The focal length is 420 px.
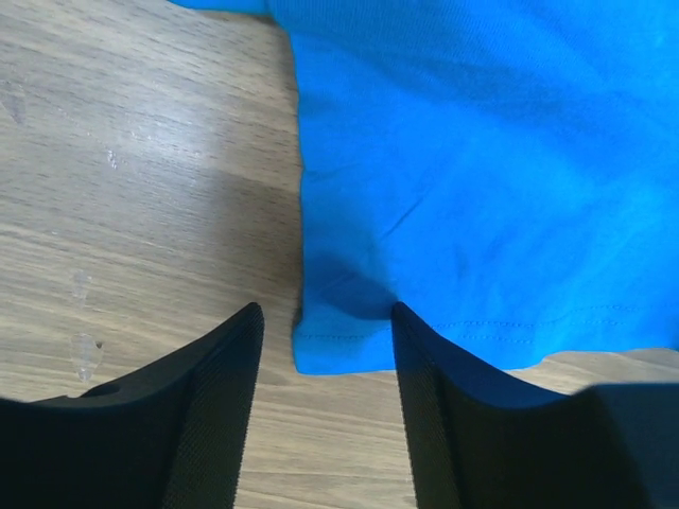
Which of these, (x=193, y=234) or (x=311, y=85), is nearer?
(x=311, y=85)

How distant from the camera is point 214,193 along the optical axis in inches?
5.08

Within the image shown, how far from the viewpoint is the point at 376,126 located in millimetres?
123

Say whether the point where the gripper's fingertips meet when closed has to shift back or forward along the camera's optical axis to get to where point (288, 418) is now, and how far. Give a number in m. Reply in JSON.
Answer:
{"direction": "forward", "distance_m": 0.036}

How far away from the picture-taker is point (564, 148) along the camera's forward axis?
132mm

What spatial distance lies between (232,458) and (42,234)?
0.093m

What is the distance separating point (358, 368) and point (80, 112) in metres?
0.131

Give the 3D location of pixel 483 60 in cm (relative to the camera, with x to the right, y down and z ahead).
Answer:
(3.9, -5.6, 11.5)

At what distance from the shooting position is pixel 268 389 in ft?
0.574

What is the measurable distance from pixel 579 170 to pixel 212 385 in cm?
13.0

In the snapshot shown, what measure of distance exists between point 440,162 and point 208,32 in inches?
2.97

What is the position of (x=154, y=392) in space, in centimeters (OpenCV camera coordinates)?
(-3.2, 2.3, 7.0)

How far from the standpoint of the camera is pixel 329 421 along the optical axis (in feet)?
0.619

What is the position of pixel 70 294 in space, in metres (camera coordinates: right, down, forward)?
(-0.095, 0.012, 0.143)

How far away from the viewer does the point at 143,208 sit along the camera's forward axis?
130mm

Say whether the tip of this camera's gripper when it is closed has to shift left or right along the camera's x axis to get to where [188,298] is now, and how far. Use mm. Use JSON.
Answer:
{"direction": "left", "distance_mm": 49}

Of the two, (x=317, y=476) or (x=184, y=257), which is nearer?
(x=184, y=257)

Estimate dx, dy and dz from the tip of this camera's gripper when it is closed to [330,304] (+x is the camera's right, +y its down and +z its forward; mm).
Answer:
(1, 0, 5)

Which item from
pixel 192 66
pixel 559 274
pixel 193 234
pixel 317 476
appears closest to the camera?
pixel 192 66

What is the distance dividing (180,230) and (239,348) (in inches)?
1.88

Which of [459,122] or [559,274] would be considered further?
[559,274]

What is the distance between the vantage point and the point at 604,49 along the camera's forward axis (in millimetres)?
117

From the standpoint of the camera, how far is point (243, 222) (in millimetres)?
135

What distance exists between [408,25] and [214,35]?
5.1cm

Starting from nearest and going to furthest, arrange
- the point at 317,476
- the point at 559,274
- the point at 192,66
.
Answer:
the point at 192,66 < the point at 559,274 < the point at 317,476

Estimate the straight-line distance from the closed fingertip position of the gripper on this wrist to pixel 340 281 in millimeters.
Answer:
10

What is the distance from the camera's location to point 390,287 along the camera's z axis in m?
0.154
